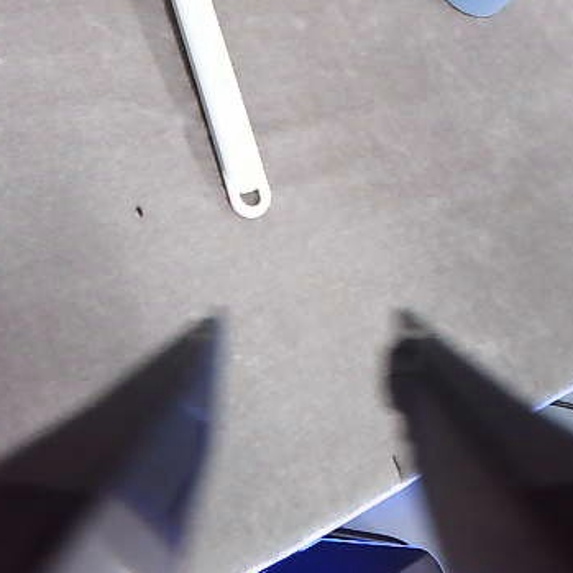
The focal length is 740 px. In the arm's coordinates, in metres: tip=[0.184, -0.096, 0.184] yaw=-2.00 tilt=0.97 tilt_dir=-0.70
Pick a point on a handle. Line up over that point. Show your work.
Handle: at (247, 183)
Where the gripper would land: (134, 501)
Gap right in the picture ≈ 0.035 m
Gap up in the picture ≈ 0.140 m
Picture right, in the arm's axes = (cos(yaw), sin(yaw)) = (cos(-2.00), sin(-2.00)) = (-0.416, -0.909)
Picture up, in the arm's axes = (-sin(yaw), cos(yaw)) = (0.909, -0.416)
Move = gap right × picture right + gap up × picture up = 0.035 × (-0.416, -0.909) + 0.140 × (0.909, -0.416) = (0.113, -0.090) m
Target = tip + move = (0.184, -0.096) + (0.113, -0.090) = (0.297, -0.186) m
Distance to move = √(0.113² + (-0.090)²) = 0.144 m
Lined up before the move (within 0.02 m)? 0.144 ≥ 0.02, so no
